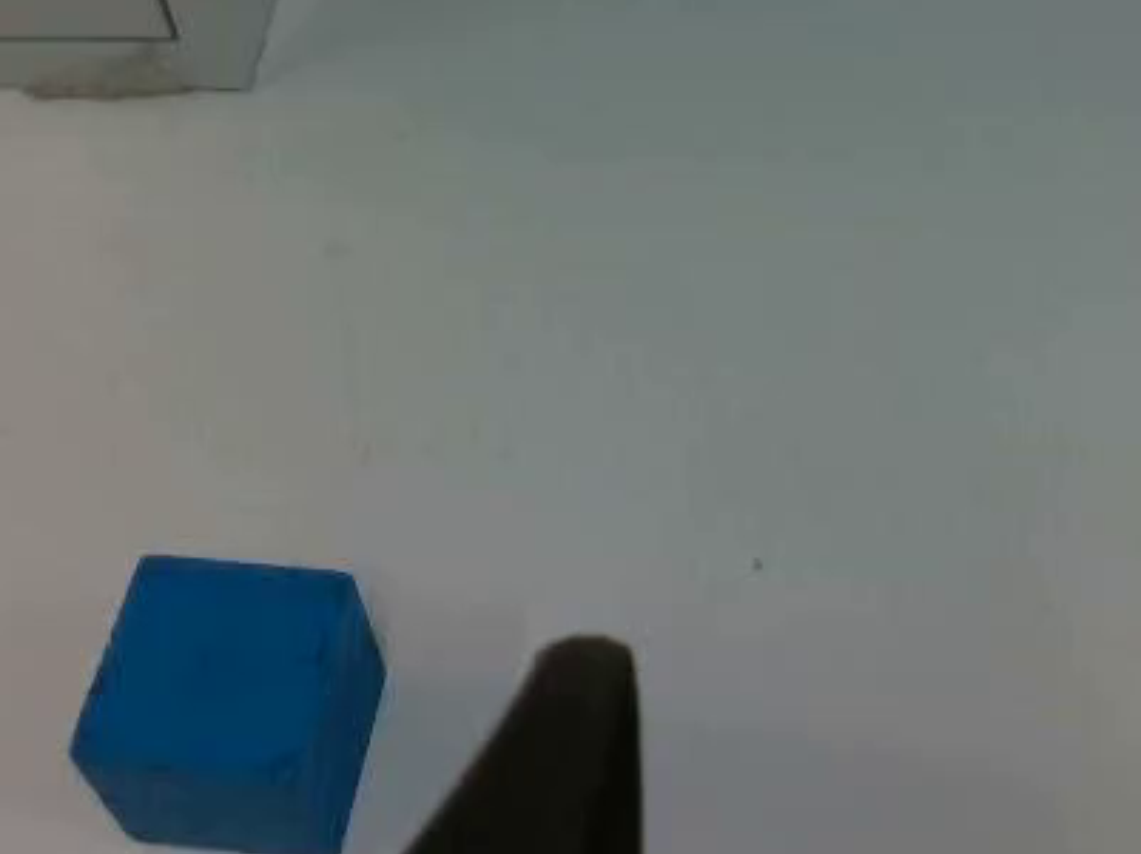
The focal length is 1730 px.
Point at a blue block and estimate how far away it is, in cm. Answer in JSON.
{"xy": [226, 721], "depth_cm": 36.4}
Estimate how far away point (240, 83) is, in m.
0.557
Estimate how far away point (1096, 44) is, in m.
0.565
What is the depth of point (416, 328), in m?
0.493
